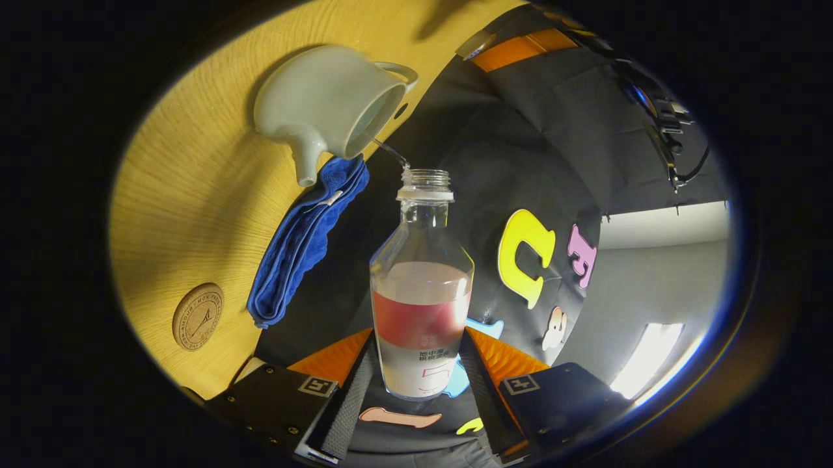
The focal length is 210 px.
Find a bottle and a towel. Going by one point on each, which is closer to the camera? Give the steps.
Bottle: at (420, 262), depth ≈ 10.0 cm
Towel: at (296, 251), depth ≈ 25.6 cm
Comparison: 10.0 < 25.6
Closer: bottle
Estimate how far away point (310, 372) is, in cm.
7.4
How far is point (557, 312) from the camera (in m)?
0.78
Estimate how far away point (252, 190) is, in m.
0.16
